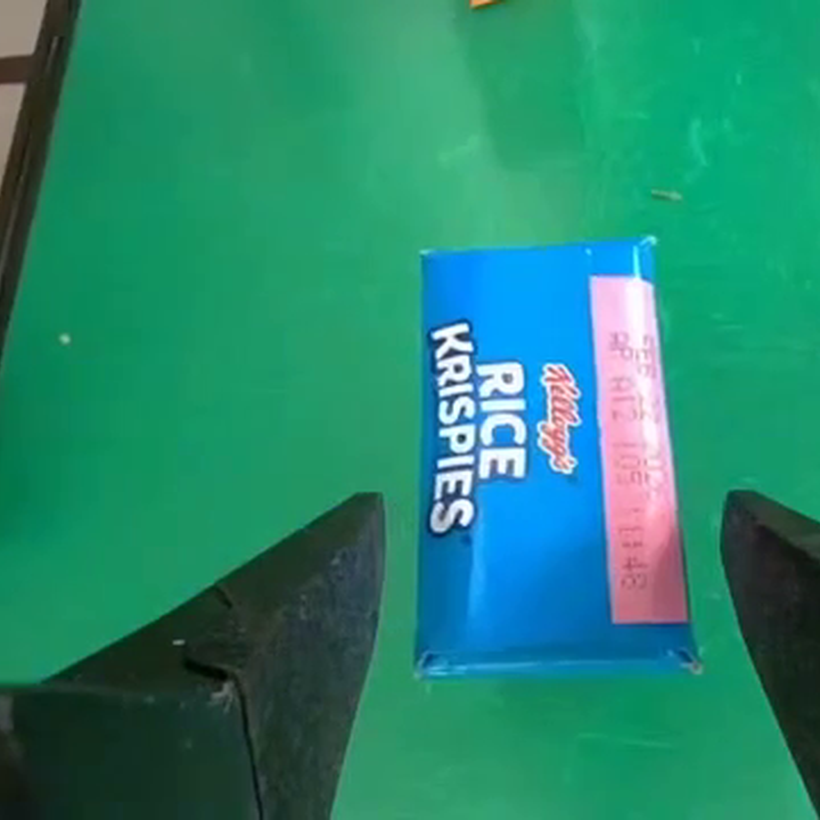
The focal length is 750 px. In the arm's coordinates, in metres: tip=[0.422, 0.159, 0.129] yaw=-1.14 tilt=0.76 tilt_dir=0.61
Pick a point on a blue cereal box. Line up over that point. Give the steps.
Blue cereal box: at (554, 584)
Where the gripper would land: (574, 534)
Offset right in the picture: about -0.003 m
Offset up in the picture: about -0.007 m
Picture right, in the arm's axes = (cos(yaw), sin(yaw)) = (cos(-1.14), sin(-1.14)) = (0.418, -0.909)
Picture up, in the arm's axes = (-sin(yaw), cos(yaw)) = (0.909, 0.418)
Move = offset right * picture right + offset up * picture up = -0.003 * (0.418, -0.909) + (-0.007) * (0.909, 0.418) = (-0.008, 0.000) m
Goal = tip + move = (0.422, 0.159) + (-0.008, 0.000) = (0.414, 0.159) m
Length of the move = sqrt((-0.008)^2 + 0.000^2) = 0.008 m
Lined up before moving (within 0.02 m)? 0.008 < 0.02, so yes
